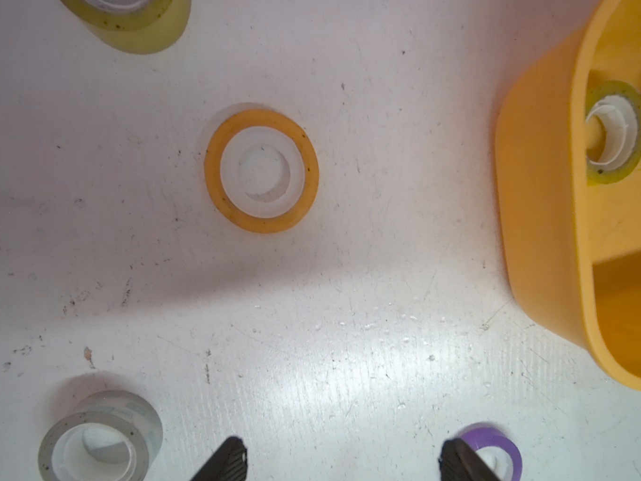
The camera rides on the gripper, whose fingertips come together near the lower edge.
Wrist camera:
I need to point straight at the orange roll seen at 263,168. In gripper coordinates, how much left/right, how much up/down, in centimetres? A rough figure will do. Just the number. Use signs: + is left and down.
[+4, -6]
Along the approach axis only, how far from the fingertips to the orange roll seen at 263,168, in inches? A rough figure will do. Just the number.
4
